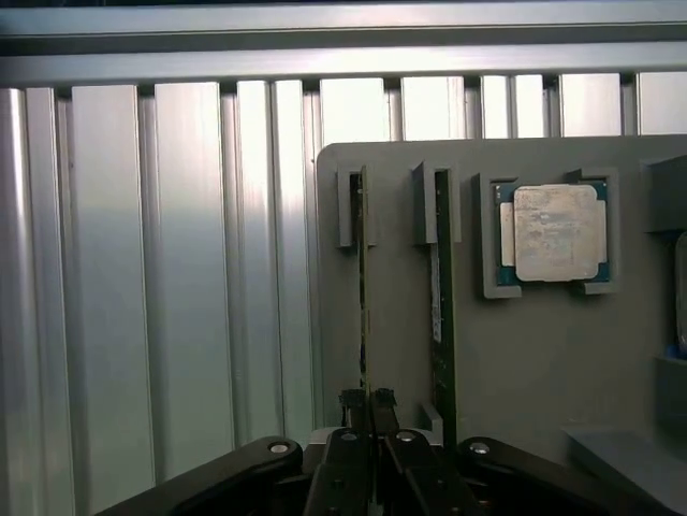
The physical width of the square silver processor @ (554, 215) comes out to four centimetres.
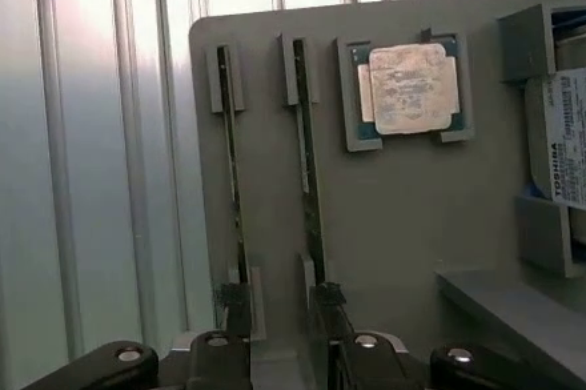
The physical width of the silver processor chip comes out to four centimetres.
